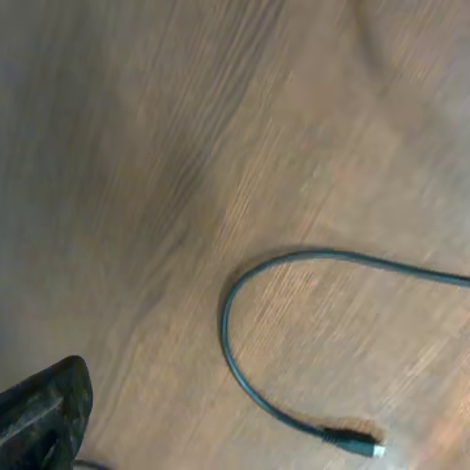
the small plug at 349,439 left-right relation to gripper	Right.
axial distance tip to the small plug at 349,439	15.2 cm.
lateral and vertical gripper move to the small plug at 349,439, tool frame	4.4 cm to the right, 20.0 cm down.
